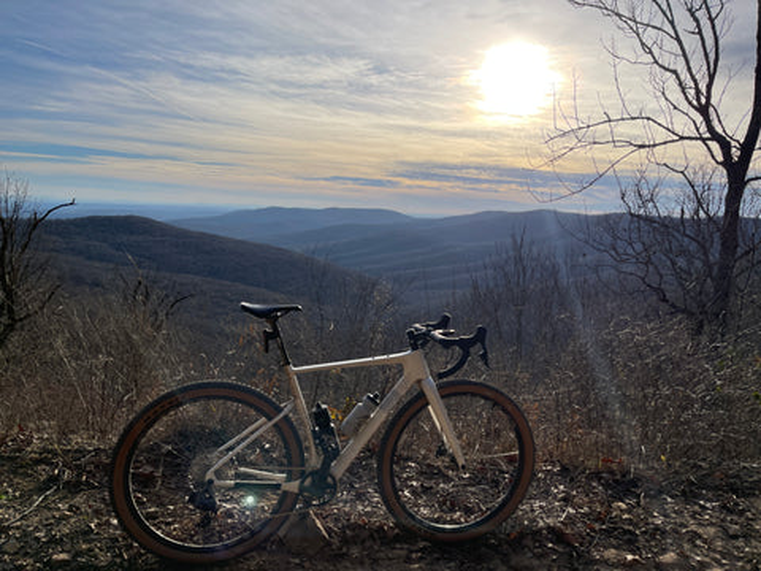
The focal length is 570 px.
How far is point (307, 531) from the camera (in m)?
2.926
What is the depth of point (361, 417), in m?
2.794
